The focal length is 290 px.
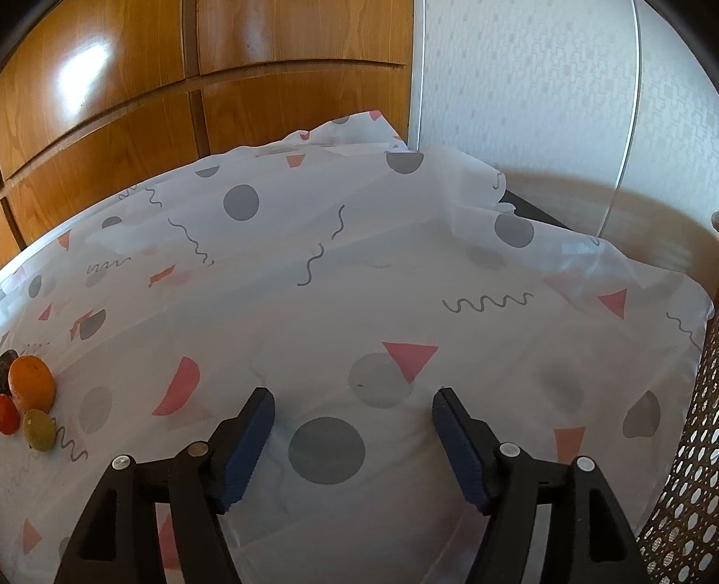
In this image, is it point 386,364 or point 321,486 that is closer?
point 321,486

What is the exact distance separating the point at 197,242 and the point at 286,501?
21.2cm

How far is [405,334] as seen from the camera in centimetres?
14.5

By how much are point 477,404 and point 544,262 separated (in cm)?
13.3

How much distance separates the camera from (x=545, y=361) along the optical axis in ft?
0.420

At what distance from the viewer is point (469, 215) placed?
0.202m

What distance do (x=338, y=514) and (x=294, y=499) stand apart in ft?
0.057

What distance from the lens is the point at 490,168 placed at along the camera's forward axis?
22.7 cm

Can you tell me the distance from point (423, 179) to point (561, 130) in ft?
0.842

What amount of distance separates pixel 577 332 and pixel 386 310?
0.128 metres

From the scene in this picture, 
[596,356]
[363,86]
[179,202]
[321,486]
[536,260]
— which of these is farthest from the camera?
[363,86]

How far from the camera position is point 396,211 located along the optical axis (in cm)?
21.7

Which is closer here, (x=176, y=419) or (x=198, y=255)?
(x=176, y=419)

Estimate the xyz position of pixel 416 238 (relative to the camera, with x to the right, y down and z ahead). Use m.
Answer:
(0.043, -0.041, 0.211)

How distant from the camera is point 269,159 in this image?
0.296m

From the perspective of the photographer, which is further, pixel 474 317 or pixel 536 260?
pixel 536 260

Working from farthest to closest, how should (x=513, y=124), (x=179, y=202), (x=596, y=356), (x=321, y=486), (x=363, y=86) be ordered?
1. (x=363, y=86)
2. (x=513, y=124)
3. (x=179, y=202)
4. (x=596, y=356)
5. (x=321, y=486)

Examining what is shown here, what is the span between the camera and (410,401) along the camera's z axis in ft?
0.378

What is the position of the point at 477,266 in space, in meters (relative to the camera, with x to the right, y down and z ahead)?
(0.085, -0.020, 0.193)

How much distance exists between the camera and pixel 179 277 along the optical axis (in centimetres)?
18.1

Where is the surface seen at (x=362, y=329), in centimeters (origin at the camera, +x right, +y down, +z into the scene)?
(0.1, 2.0, 14.7)

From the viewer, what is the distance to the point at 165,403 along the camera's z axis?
0.107m

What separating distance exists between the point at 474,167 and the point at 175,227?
26.3 cm
